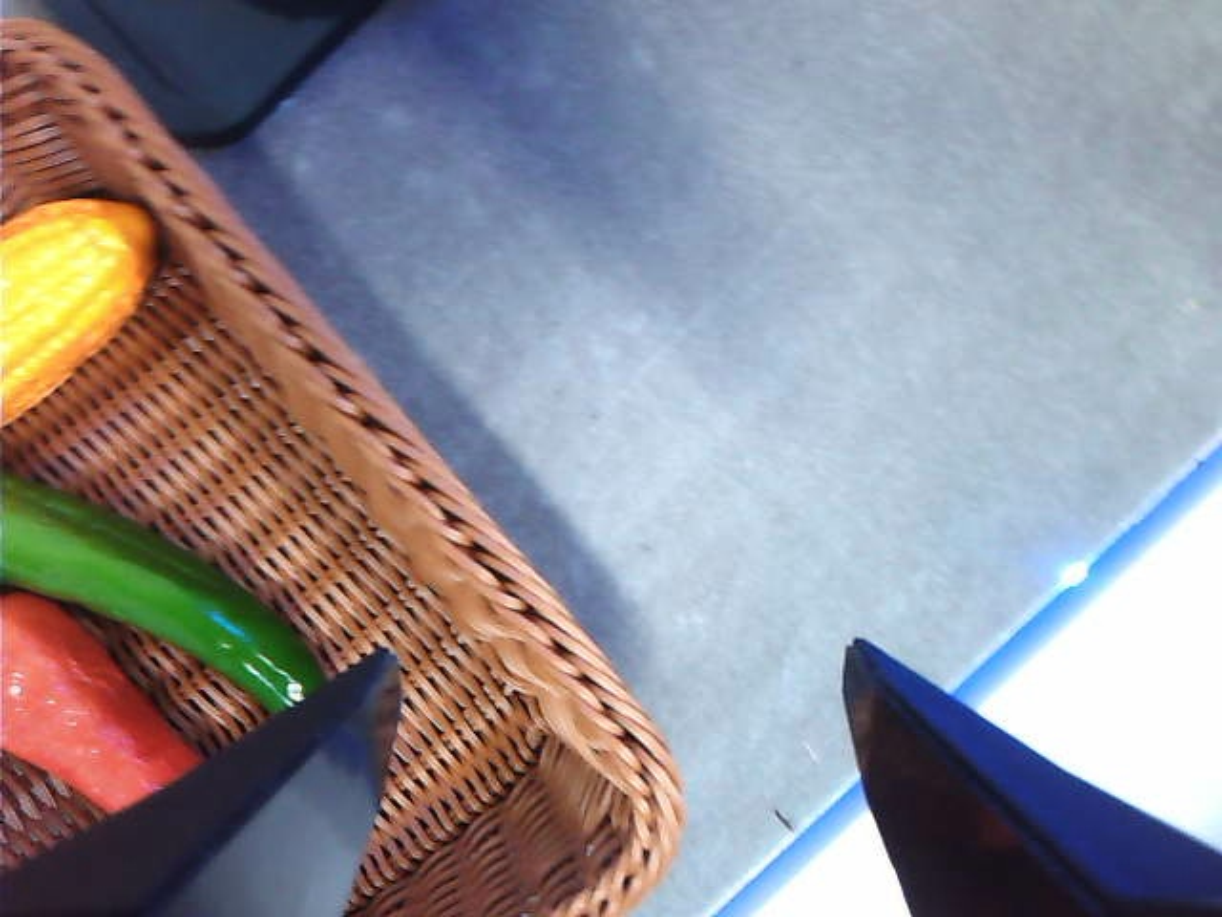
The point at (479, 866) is 3.0 cm above the table.
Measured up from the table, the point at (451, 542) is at 6.2 cm.
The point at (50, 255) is 4.6 cm above the table.
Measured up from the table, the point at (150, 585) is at 4.5 cm.
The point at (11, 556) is 5.4 cm above the table.
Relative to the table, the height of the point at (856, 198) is 0.0 cm.
